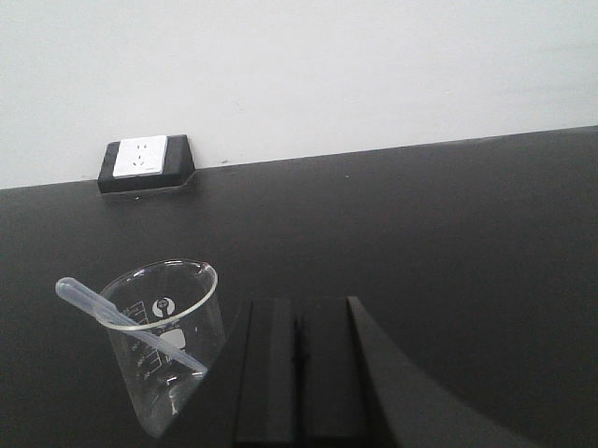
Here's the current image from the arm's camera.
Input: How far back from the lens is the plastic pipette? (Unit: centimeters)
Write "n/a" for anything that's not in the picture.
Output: approx. 26.3 centimetres
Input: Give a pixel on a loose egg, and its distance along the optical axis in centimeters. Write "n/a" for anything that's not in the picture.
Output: n/a
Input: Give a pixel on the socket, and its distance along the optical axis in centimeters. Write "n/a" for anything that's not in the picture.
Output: column 143, row 159, 79.3 centimetres
